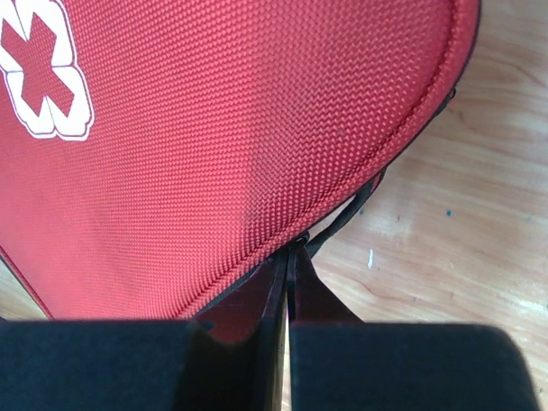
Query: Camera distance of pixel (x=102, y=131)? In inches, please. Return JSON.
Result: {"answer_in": 5.8}
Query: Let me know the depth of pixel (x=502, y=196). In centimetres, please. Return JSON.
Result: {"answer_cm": 17.3}
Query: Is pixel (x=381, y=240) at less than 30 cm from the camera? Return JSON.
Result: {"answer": true}
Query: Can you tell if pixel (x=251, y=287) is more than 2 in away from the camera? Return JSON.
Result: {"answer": true}
